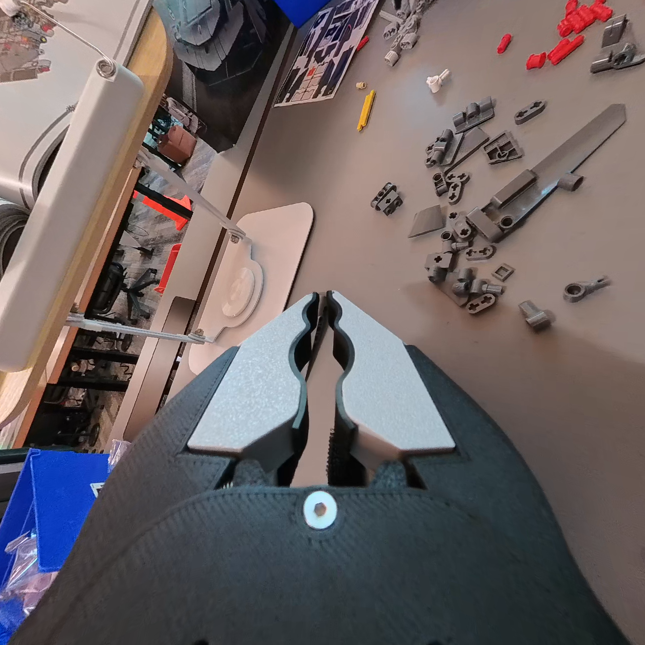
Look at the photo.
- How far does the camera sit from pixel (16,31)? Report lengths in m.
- Approx. 0.179m
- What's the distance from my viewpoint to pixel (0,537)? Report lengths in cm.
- Approx. 37.8cm
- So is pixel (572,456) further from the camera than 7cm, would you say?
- Yes
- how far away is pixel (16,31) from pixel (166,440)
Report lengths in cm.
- Approx. 29.9cm
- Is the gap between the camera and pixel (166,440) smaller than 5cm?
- No
